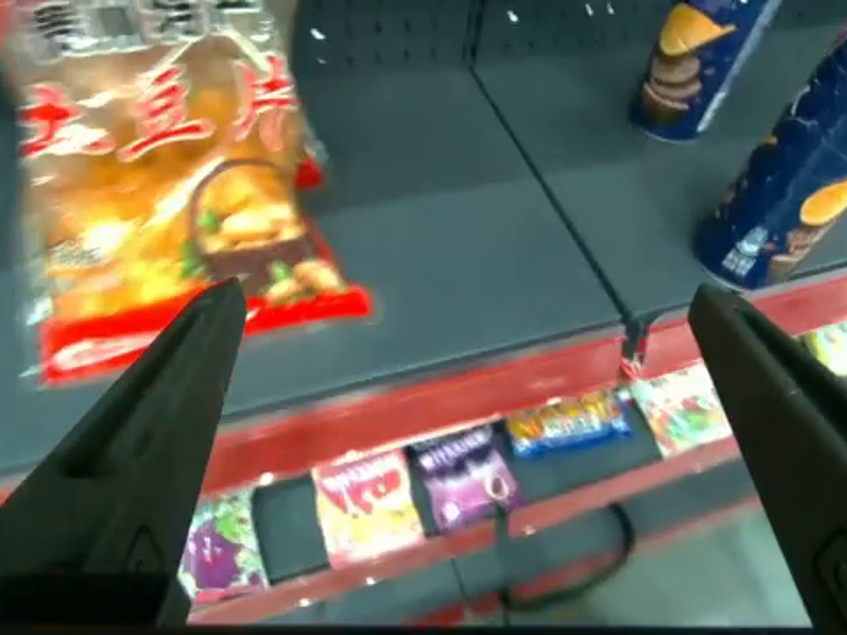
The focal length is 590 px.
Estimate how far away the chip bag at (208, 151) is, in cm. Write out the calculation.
True span ≈ 15.3 cm
Endpoints: (23, 194), (310, 128)
Apparent span = √((310 − 23)² + (194 − 128)²) = 294 px
Distance = focal length × true span ÷ apparent span = 590 × 15.3 ÷ 294 = 30.7 cm
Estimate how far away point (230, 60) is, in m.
0.304
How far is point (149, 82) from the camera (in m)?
0.300
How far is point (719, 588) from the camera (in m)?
1.164
